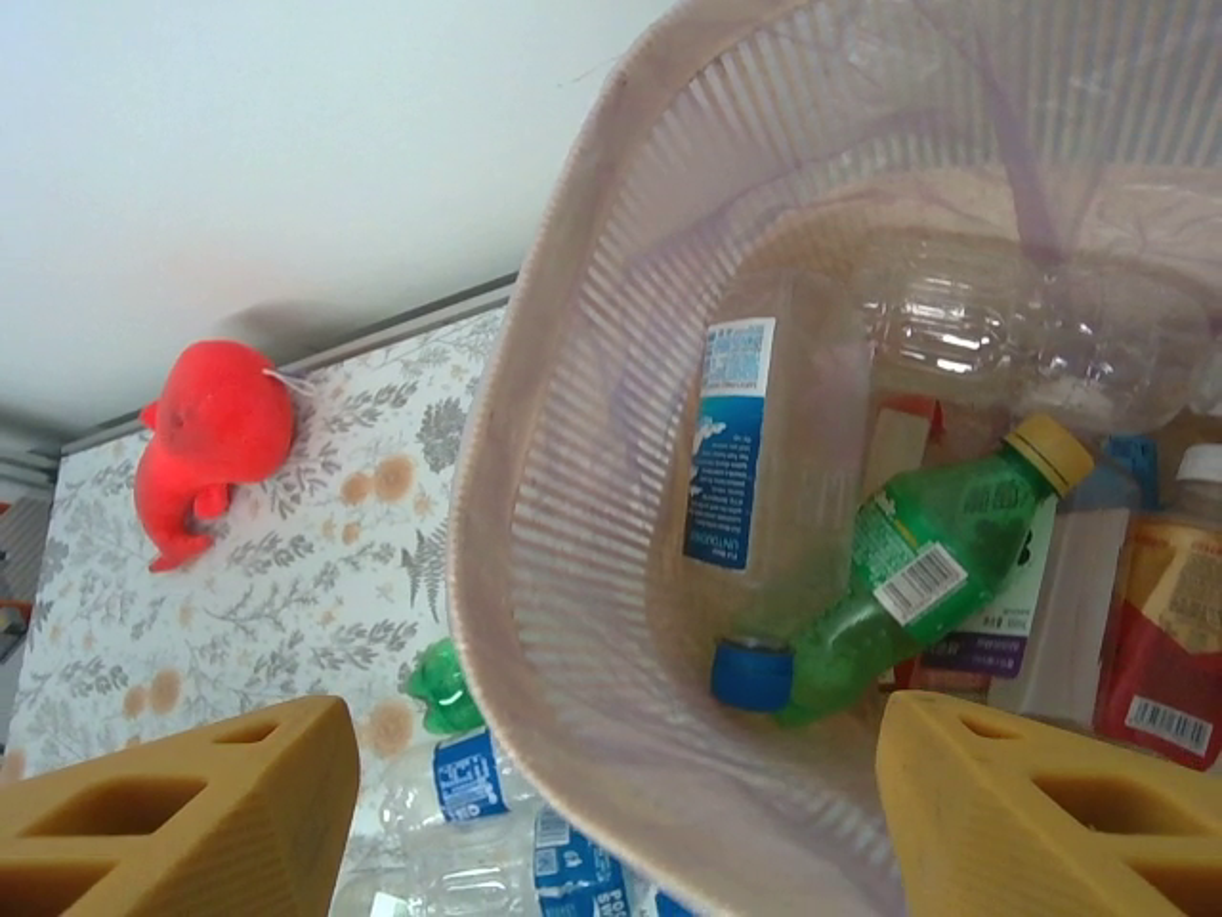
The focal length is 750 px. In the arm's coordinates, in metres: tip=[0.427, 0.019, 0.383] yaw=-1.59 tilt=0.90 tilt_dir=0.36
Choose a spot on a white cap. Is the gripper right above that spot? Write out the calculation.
White cap: pixel (1194, 469)
Spot straight below the gripper: (908, 734)
Error right in the image ≈ 0.134 m
Error up in the image ≈ 0.102 m
Image right, in the arm's axes = (cos(yaw), sin(yaw)) = (cos(-1.59), sin(-1.59)) = (-0.019, -1.000)
Image up, in the arm's axes = (-sin(yaw), cos(yaw)) = (1.000, -0.019)
Move = error right · image right + error up · image up = 0.134 · (-0.019, -1.000) + 0.102 · (1.000, -0.019) = (0.099, -0.136) m
New position = tip + move = (0.427, 0.019) + (0.099, -0.136) = (0.526, -0.117) m
Distance to move = √(0.099² + (-0.136)²) = 0.168 m
Lined up (within 0.02 m)? 0.168 ≥ 0.02, so no
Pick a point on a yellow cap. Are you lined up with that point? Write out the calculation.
Yellow cap: pixel (1041, 440)
Spot straight below the gripper: (908, 734)
Error right in the image ≈ 0.076 m
Error up in the image ≈ 0.105 m
Image right, in the arm's axes = (cos(yaw), sin(yaw)) = (cos(-1.59), sin(-1.59)) = (-0.019, -1.000)
Image up, in the arm's axes = (-sin(yaw), cos(yaw)) = (1.000, -0.019)
Move = error right · image right + error up · image up = 0.076 · (-0.019, -1.000) + 0.105 · (1.000, -0.019) = (0.104, -0.078) m
New position = tip + move = (0.427, 0.019) + (0.104, -0.078) = (0.531, -0.059) m
Distance to move = √(0.104² + (-0.078)²) = 0.130 m
Lined up (within 0.02 m)? 0.130 ≥ 0.02, so no
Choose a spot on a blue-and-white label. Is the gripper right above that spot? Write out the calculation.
Blue-and-white label: pixel (736, 348)
Spot straight below the gripper: (908, 734)
Error right in the image ≈ -0.021 m
Error up in the image ≈ 0.133 m
Image right, in the arm's axes = (cos(yaw), sin(yaw)) = (cos(-1.59), sin(-1.59)) = (-0.019, -1.000)
Image up, in the arm's axes = (-sin(yaw), cos(yaw)) = (1.000, -0.019)
Move = error right · image right + error up · image up = -0.021 · (-0.019, -1.000) + 0.133 · (1.000, -0.019) = (0.133, 0.018) m
New position = tip + move = (0.427, 0.019) + (0.133, 0.018) = (0.560, 0.037) m
Distance to move = √(0.133² + 0.018²) = 0.134 m
Lined up (within 0.02 m)? 0.134 ≥ 0.02, so no
